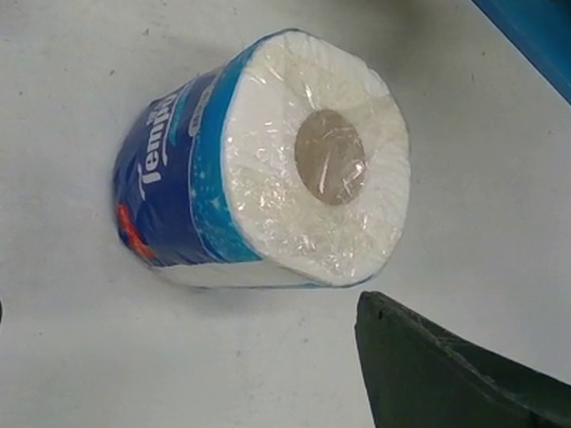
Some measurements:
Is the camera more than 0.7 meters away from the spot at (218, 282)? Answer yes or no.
No.
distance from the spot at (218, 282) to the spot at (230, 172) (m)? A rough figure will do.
About 0.08 meters.
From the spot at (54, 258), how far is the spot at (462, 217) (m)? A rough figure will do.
About 0.33 meters.
